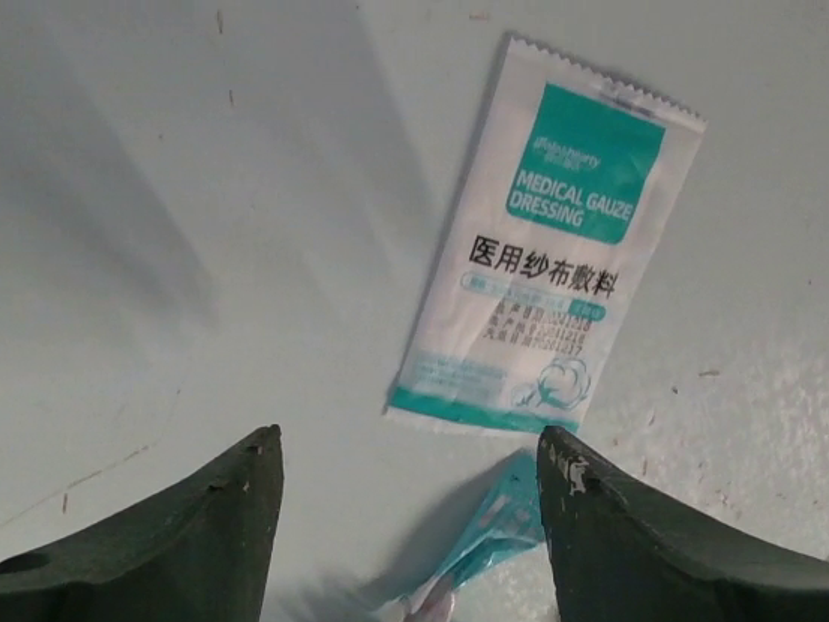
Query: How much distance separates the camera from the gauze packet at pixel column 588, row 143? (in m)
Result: About 0.16 meters
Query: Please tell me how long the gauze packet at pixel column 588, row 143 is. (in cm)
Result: About 10 centimeters
